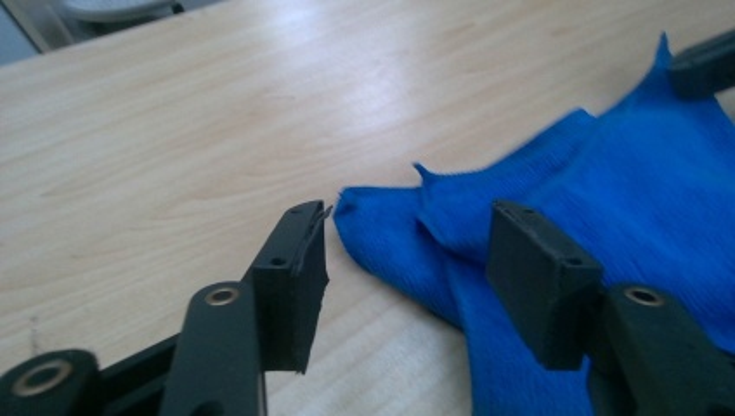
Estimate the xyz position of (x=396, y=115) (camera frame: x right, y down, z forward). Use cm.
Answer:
(1.9, -5.9, 24.2)

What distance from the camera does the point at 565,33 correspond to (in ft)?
0.983

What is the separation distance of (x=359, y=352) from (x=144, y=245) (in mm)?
120

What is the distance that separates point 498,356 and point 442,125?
0.477ft

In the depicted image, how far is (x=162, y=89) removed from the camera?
27.3 centimetres

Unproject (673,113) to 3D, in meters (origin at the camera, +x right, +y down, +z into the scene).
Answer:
(0.173, -0.053, 0.210)

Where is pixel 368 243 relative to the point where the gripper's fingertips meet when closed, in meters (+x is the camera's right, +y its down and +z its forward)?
(-0.010, 0.010, 0.060)

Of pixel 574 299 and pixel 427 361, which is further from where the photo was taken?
pixel 427 361

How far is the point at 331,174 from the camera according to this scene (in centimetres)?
21.1

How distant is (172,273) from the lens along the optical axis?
17.5 cm

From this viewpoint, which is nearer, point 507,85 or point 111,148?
point 111,148

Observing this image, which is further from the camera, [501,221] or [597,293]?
[501,221]

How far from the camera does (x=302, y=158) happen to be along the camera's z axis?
220 mm

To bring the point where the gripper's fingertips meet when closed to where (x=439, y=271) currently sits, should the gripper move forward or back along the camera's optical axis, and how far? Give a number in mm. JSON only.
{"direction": "forward", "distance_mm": 50}

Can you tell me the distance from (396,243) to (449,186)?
1.77 inches

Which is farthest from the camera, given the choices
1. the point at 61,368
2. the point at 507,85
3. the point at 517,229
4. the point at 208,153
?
the point at 507,85

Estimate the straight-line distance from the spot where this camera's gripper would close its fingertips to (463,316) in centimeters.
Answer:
5.7

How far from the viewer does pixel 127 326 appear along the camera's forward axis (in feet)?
0.523

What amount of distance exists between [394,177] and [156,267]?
0.127 meters

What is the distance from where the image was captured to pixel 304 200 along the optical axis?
200 millimetres

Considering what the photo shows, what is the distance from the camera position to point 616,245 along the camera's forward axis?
15.4 centimetres

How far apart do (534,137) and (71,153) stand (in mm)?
282

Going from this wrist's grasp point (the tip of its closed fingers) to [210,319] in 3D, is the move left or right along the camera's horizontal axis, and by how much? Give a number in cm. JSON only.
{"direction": "left", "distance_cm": 3.6}

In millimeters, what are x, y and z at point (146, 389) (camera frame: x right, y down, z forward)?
(-36, 30, 61)

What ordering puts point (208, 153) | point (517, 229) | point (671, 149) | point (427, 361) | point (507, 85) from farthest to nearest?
point (507, 85)
point (208, 153)
point (671, 149)
point (427, 361)
point (517, 229)

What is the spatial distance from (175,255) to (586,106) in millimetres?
257

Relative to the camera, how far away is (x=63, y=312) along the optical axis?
165 millimetres
